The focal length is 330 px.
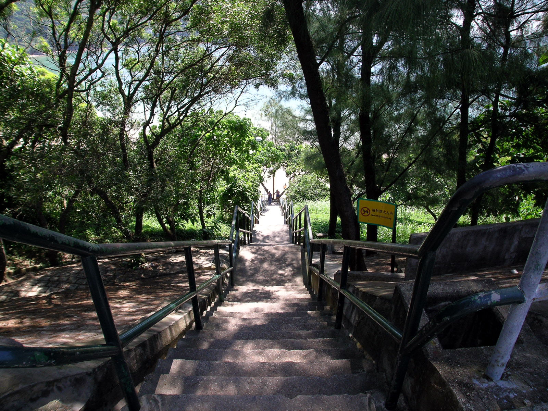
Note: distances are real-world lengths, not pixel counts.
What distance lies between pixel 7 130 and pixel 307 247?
15.0 feet

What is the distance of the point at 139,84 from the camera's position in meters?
6.13

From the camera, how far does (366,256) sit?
812 cm

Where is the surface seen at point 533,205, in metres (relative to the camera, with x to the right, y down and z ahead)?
(4.82, 0.00, 6.09)

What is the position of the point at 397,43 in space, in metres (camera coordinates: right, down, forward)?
(1.24, -1.63, 3.29)

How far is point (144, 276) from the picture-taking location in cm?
612

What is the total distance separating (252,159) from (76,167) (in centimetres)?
605

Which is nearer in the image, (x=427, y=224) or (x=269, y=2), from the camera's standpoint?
(x=269, y=2)

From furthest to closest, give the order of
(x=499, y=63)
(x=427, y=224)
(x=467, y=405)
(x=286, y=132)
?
(x=427, y=224) → (x=286, y=132) → (x=499, y=63) → (x=467, y=405)

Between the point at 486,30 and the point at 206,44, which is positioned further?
the point at 206,44

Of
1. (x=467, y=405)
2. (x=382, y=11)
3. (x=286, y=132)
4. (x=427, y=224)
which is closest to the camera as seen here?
(x=467, y=405)

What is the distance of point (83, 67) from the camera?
5.94 m

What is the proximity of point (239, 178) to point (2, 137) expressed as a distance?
6001 mm

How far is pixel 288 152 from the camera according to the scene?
1024 inches

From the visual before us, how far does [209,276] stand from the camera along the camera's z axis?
534 centimetres

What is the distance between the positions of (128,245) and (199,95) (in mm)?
6084

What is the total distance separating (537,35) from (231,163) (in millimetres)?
6523

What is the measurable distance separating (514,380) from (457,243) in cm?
316

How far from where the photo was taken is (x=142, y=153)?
6375 mm

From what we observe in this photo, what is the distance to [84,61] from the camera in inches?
237

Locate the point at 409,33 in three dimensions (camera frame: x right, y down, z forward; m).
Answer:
(1.20, -1.53, 2.91)

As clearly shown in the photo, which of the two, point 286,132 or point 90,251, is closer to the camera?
point 90,251

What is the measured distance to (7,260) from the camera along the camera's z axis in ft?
20.7
